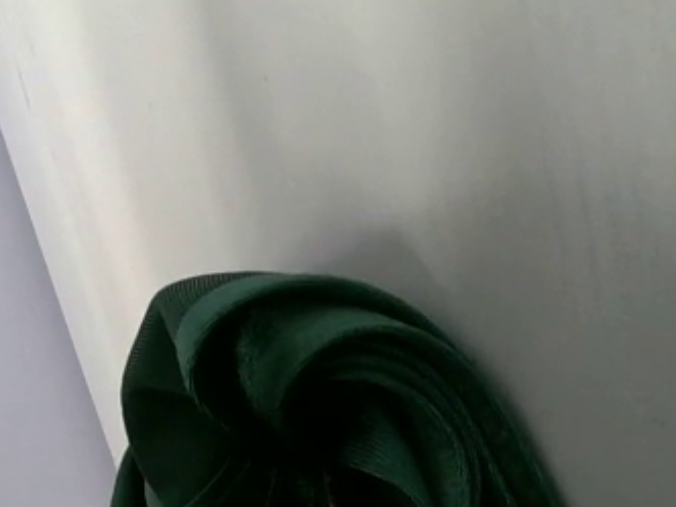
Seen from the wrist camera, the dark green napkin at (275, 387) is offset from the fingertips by 0.2 cm to the left.
